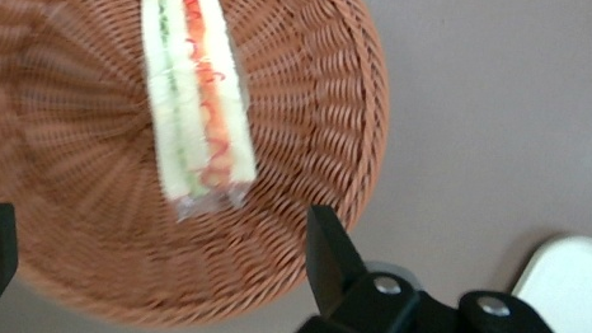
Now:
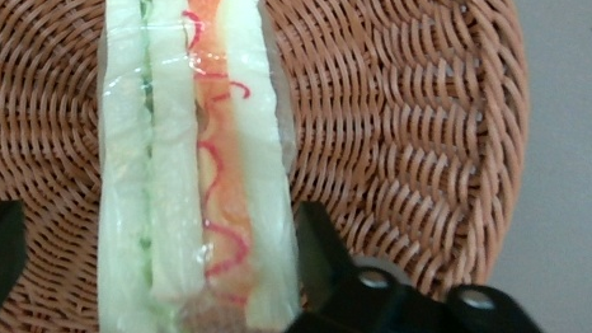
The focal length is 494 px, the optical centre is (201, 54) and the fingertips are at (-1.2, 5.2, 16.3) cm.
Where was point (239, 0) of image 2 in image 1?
[215, 30]
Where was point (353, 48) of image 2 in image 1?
[291, 49]
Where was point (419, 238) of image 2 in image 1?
[340, 159]
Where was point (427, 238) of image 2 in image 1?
[344, 158]
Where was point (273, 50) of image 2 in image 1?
[237, 55]
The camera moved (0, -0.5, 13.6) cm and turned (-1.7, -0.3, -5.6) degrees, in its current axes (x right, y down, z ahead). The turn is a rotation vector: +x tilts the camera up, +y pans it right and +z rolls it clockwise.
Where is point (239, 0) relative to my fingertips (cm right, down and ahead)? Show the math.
Same point in image 1: (215, 30)
Lens distortion: small
Corrected for the turn = (215, 30) rotated by (1.7, 0.3, 5.6) degrees = (221, 17)
Parallax in x = 221 - 239 = -18 px
Pixels from centre = 221 - 201 = 20 px
Depth = (focal length · move right - pixels from centre · move ahead) / parallax = (494 · 0 - 20 · 13.6) / (-18) = (0 - 272) / (-18) = -272 / (-18) = 15.1 cm
Right of the camera = (x - centre x) · depth / focal length = (239 - 201) · 15.1 / 494 = 1.2 cm
Down from the camera = (y - centre y) · depth / focal length = (0 - 54) · 15.1 / 494 = -1.7 cm
From the fingertips = (right, down, depth) - fingertips = (1.2, -1.7, 15.1) - (-1.2, 5.2, 16.3) = (2.4, -6.9, -1.2) cm
Between the fingers? no
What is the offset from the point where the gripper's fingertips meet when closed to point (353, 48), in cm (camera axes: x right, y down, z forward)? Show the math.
Same point in image 1: (291, 49)
Lens distortion: small
Corrected for the turn = (291, 49) rotated by (1.7, 0.3, 5.6) degrees = (294, 43)
Parallax in x = 294 - 353 = -59 px
Pixels from centre = 294 - 201 = 93 px
Depth = (focal length · move right - pixels from centre · move ahead) / parallax = (494 · 0 - 93 · 13.6) / (-59) = (0 - 1264.8) / (-59) = -1264.8 / (-59) = 21.4 cm
Right of the camera = (x - centre x) · depth / focal length = (353 - 201) · 21.4 / 494 = 6.6 cm
Down from the camera = (y - centre y) · depth / focal length = (48 - 54) · 21.4 / 494 = -0.3 cm
From the fingertips = (right, down, depth) - fingertips = (6.6, -0.3, 21.4) - (-1.2, 5.2, 16.3) = (7.8, -5.5, 5.1) cm
Between the fingers? no
